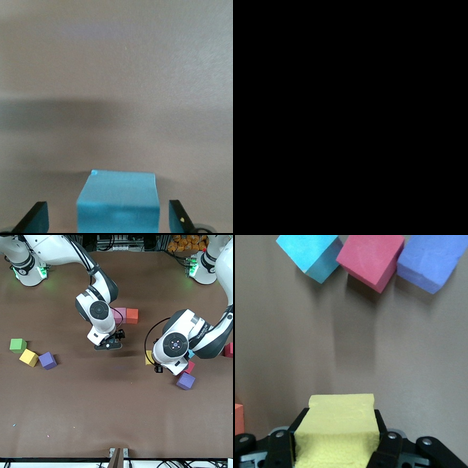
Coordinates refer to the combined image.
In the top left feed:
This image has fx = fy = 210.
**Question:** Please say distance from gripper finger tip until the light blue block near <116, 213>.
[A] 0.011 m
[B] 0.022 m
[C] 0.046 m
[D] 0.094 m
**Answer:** [B] 0.022 m

